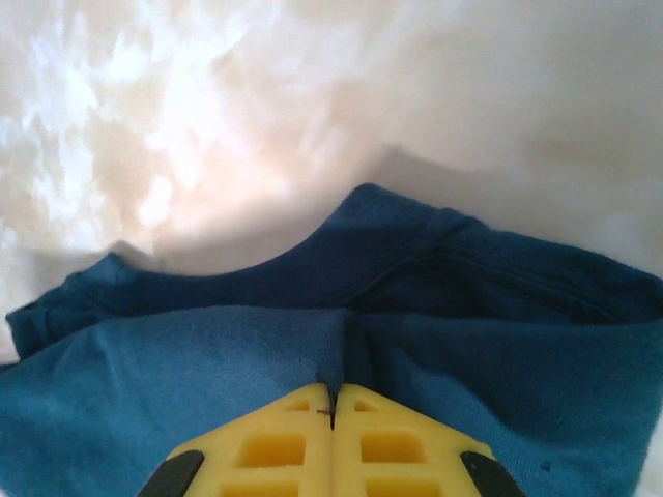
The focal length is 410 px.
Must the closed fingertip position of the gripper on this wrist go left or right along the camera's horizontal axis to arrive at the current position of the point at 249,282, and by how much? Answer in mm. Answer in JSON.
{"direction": "left", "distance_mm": 30}

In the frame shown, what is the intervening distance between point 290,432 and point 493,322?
59mm

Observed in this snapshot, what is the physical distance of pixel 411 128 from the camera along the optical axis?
0.110 metres

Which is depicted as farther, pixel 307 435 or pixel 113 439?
pixel 113 439

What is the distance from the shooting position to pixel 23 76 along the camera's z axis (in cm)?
19.6

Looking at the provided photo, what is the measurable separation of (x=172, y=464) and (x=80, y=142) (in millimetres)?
174

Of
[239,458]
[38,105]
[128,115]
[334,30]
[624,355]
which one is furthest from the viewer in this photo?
[38,105]

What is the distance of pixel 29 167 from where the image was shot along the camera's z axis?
0.208 meters

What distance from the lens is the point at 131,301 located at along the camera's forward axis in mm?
180

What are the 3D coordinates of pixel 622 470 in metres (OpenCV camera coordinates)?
(0.068, 0.051, 0.094)

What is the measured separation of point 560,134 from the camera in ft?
0.308

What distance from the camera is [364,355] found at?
11.3cm

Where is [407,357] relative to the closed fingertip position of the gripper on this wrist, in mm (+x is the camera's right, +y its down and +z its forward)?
(20, -7, 17)

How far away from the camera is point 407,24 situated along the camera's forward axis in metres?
0.106

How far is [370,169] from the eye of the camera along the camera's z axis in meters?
0.118

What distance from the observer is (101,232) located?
0.618 ft

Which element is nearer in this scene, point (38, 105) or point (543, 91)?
point (543, 91)

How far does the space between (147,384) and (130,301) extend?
0.045m

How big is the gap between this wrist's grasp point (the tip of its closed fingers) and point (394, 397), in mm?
25

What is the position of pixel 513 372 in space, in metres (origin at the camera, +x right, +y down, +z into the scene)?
(0.044, 0.029, 0.099)

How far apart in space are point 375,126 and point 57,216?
176 millimetres

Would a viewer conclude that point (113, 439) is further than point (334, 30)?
Yes

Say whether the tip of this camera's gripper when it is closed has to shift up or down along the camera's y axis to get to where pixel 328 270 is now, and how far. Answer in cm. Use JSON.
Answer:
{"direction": "up", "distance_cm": 3.0}

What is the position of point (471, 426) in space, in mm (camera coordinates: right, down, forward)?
(36, 44, 103)

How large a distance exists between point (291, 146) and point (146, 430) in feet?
0.412

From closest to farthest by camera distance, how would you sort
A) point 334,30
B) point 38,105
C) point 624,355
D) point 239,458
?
point 239,458 < point 624,355 < point 334,30 < point 38,105

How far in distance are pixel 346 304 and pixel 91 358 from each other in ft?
0.390
